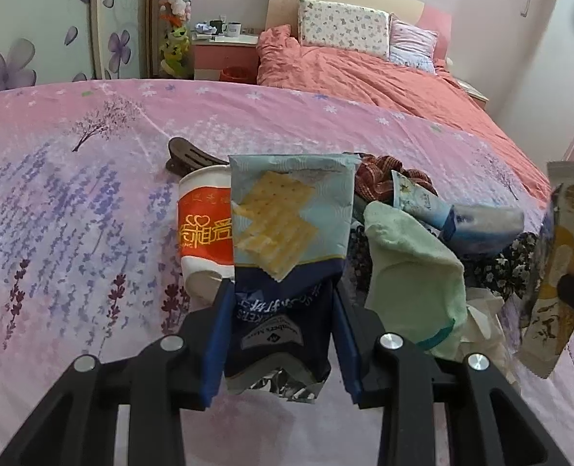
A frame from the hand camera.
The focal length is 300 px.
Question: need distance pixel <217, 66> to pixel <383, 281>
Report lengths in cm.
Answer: About 190.6 centimeters

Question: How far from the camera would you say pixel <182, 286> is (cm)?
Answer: About 17.7 centimeters

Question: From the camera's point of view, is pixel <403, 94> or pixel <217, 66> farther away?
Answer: Pixel <217, 66>

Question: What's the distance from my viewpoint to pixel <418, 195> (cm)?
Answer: About 21.4 centimeters

